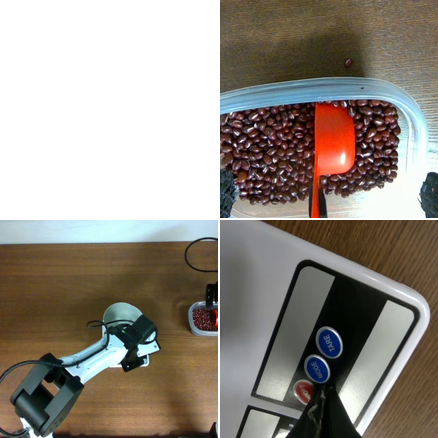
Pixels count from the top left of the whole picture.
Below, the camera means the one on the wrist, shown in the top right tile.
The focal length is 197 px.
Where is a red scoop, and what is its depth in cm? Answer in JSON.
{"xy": [334, 145], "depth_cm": 13.6}
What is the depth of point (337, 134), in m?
0.137
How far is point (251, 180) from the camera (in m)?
0.156
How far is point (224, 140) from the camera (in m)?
0.144
